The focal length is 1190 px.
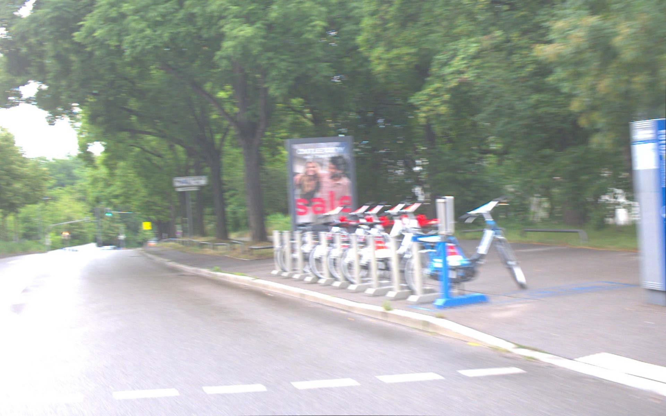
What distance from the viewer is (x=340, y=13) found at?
26.9 metres

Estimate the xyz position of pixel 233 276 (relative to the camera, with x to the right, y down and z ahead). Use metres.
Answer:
(-1.91, 1.42, 23.28)

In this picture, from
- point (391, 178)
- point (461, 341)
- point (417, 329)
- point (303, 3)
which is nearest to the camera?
point (461, 341)

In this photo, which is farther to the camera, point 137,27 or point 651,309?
point 137,27

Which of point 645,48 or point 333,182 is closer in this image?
point 645,48

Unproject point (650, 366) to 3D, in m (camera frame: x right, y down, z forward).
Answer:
(2.50, 1.26, 9.26)

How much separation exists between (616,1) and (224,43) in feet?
37.3

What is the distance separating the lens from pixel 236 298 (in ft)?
59.4

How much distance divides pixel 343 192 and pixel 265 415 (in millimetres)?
16933

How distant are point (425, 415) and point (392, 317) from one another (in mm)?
5693

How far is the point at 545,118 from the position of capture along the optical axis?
2196 centimetres

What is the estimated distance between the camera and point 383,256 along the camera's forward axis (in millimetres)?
15593

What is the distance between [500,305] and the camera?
13198mm

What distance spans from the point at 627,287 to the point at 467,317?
264 centimetres

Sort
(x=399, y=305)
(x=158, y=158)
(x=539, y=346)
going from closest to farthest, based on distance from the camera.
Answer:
(x=539, y=346), (x=399, y=305), (x=158, y=158)

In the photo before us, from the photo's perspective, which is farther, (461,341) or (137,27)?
(137,27)

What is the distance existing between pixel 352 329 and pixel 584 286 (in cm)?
315

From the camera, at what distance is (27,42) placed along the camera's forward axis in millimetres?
31472

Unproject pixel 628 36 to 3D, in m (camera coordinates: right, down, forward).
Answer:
(4.28, -2.39, 17.11)

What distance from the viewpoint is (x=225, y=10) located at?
24.4 meters

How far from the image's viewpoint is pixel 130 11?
25.7 m

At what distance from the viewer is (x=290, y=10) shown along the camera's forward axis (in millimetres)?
23973

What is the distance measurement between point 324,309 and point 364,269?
96 cm
